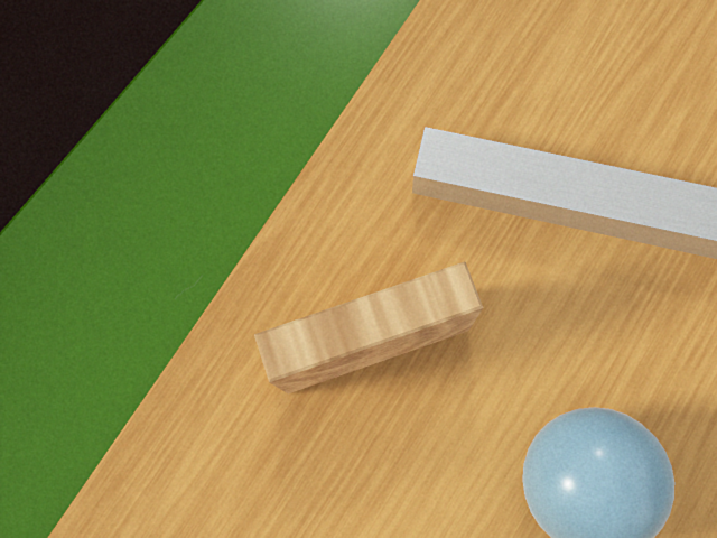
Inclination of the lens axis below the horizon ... 77°
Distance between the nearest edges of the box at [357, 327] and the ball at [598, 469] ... 3.8 cm
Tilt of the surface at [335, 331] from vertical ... 90°
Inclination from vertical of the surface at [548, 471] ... 39°
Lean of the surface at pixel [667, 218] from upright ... 90°
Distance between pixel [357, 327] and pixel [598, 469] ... 7.6 cm
